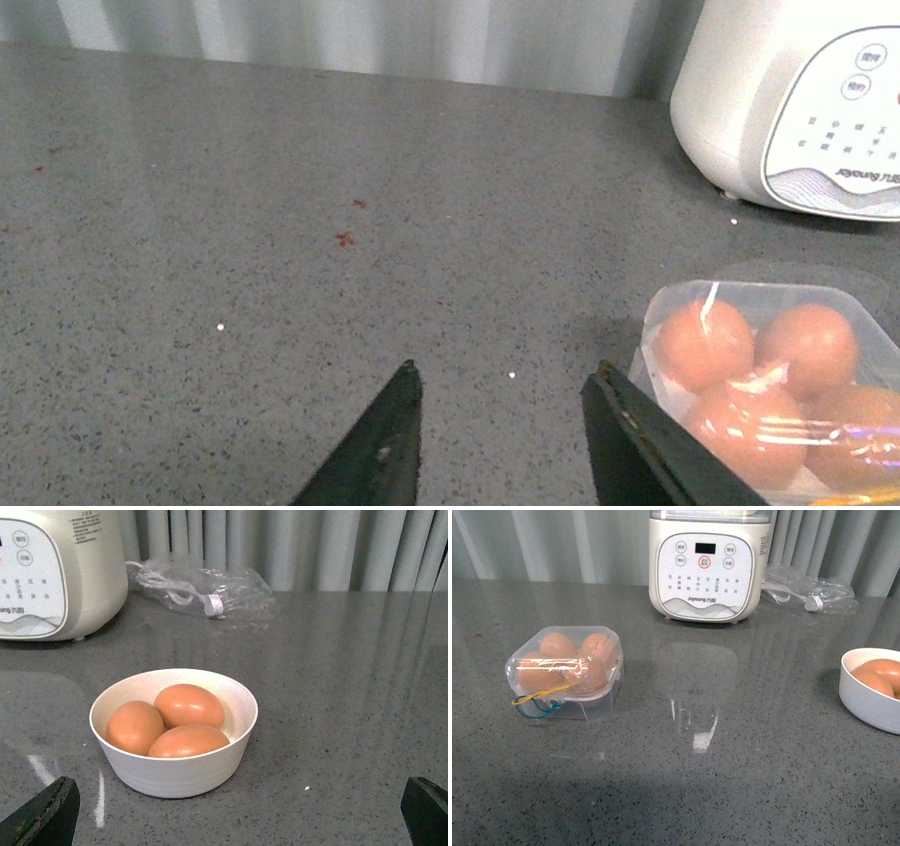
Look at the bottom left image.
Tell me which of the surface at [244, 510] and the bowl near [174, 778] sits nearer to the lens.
bowl near [174, 778]
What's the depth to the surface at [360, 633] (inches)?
21.7
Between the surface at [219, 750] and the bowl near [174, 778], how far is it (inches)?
1.3
